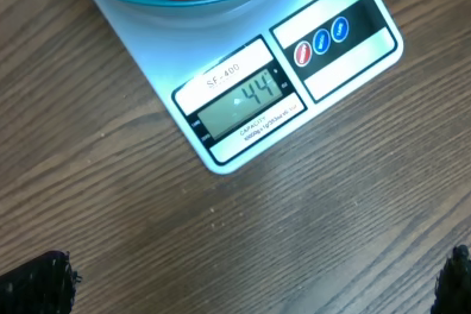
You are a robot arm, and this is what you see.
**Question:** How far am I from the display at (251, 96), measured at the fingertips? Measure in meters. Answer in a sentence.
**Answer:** The display at (251, 96) is located 0.162 m from the end effector's fingertips.

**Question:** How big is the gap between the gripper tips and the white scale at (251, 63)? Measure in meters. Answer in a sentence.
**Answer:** Right now, the white scale is 0.167 m from the gripper tips.

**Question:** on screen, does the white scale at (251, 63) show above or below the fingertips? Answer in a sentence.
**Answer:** In the photo, the white scale at (251, 63) is above the fingertips.

